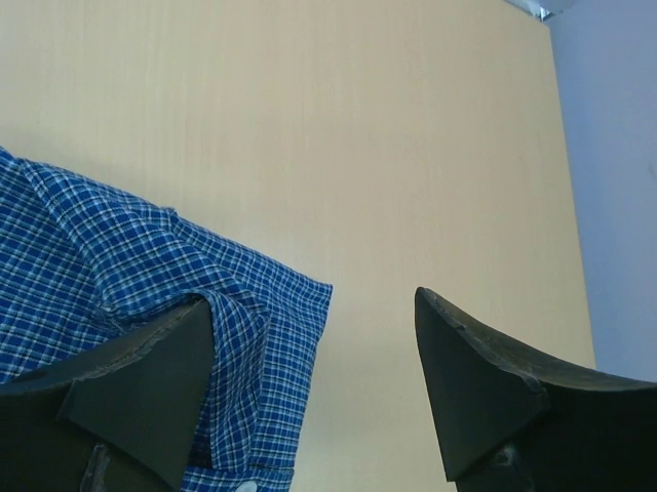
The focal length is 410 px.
Q1. Camera distance of point x=377, y=108? Measure in cm. Leave out the unit.
A1. 34.9

Q2. Point x=495, y=43 or point x=165, y=294, farther from camera?
A2. point x=495, y=43

Q3. From the camera, how far is point x=512, y=409? Measure in cm. Leave out the unit.
A3. 7.0

Q4. What distance separates point x=108, y=109 from the camera? Measure in cm. Leave out the unit.
A4. 23.8

